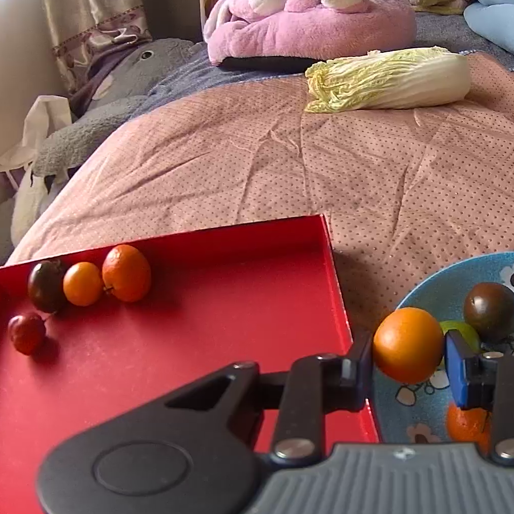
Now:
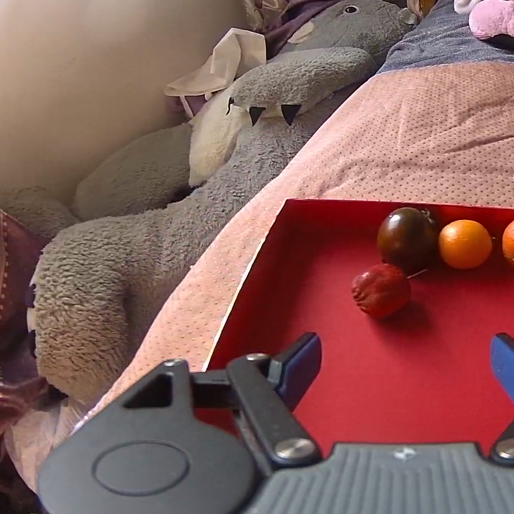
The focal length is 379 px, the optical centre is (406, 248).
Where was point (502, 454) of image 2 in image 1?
on the gripper
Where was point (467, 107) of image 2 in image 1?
[154, 145]
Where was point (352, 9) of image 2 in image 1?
[148, 55]
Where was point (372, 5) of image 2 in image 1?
[167, 46]
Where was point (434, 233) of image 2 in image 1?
[61, 279]
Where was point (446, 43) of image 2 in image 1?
[190, 77]
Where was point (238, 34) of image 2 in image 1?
[45, 101]
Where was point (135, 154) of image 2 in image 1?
out of view
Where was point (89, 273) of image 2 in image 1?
out of view
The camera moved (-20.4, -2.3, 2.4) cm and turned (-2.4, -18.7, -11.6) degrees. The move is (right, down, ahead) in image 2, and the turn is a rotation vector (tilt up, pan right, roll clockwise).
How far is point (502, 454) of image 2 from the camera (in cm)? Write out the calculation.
Same point in image 1: it moves with the camera, so can't triangulate
Depth by eye ≈ 5.6 cm
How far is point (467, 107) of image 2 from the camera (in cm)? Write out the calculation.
Same point in image 1: (154, 145)
Lens distortion: too large to triangulate
Depth by eye ≈ 40.3 cm
